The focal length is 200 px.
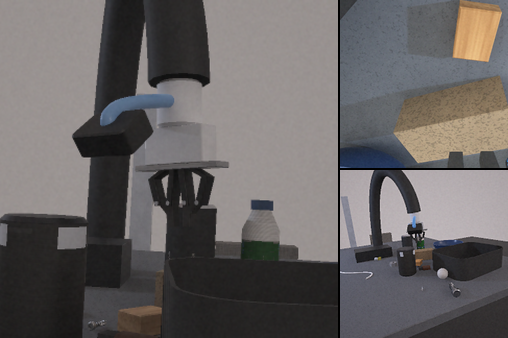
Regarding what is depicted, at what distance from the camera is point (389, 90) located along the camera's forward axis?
0.233 m

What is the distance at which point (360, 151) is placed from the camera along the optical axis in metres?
0.267

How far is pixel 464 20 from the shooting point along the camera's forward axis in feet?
0.486

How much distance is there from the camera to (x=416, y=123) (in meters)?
0.195

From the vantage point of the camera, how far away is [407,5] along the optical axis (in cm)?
17.1

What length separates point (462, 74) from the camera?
20.4 centimetres

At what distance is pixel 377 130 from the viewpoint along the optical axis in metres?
0.282

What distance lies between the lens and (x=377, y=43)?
0.649 feet

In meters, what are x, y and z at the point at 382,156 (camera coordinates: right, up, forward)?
(-0.054, -0.097, 0.270)

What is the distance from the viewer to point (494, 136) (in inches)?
7.12

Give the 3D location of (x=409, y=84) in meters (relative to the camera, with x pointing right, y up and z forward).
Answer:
(-0.015, 0.000, 0.223)

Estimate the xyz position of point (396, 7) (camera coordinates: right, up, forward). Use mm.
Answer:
(-23, 66, 173)
